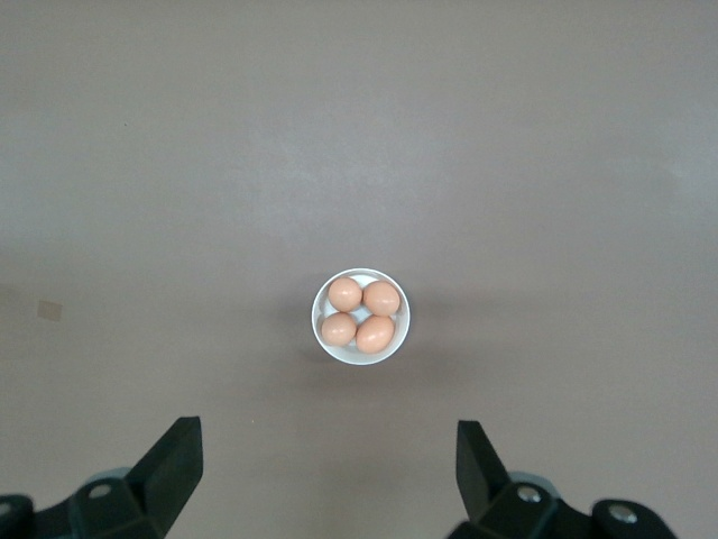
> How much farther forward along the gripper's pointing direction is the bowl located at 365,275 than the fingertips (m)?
Estimated 0.392 meters.
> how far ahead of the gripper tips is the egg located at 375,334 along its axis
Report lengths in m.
Roughly 0.360 meters.
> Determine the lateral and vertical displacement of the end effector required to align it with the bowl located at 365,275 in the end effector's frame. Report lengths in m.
Needs 0.019 meters right and 0.009 meters up to point at the bowl located at 365,275.
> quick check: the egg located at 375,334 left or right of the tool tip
Hmm, right.
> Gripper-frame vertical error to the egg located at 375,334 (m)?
In the gripper frame, the vertical correction needed to align with the egg located at 375,334 is 0.058 meters down.
